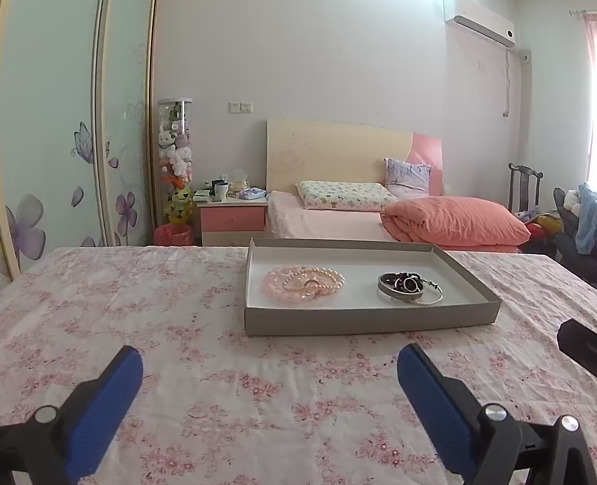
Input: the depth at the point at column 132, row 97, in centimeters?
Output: 163.0cm
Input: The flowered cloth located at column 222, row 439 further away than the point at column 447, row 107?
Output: nope
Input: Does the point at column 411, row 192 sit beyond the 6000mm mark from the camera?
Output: nope
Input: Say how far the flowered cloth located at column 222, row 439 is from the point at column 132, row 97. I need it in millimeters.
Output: 2066mm
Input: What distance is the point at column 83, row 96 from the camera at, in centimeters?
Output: 105.9cm
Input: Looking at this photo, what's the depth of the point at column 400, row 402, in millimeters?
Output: 231mm
